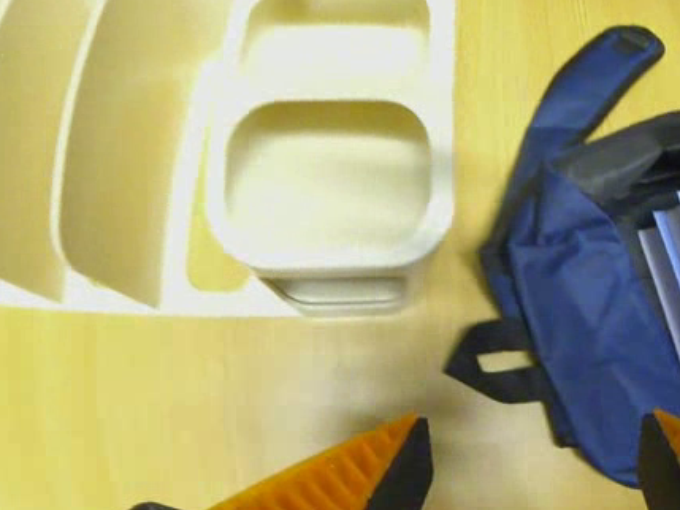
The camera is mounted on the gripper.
**what depth is the surface at (x=281, y=41) at
A. 21.9cm
B. 13.4cm**
A.

**If I'm looking through this camera, how far away is the surface at (x=265, y=290)?
A. 23.0cm
B. 49.3cm
C. 33.7cm
D. 72.1cm**
C.

**Can you tell how far the surface at (x=484, y=390) is from the camera?
A. 30.6cm
B. 14.5cm
C. 64.5cm**
A.

